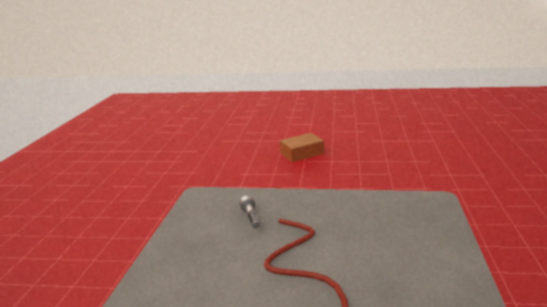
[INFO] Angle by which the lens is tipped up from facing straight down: 66°
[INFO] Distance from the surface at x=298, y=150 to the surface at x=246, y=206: 13.8 centimeters
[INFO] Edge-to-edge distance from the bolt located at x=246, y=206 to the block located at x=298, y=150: 11.5 centimeters
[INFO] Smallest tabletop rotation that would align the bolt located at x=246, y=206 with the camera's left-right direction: 75°
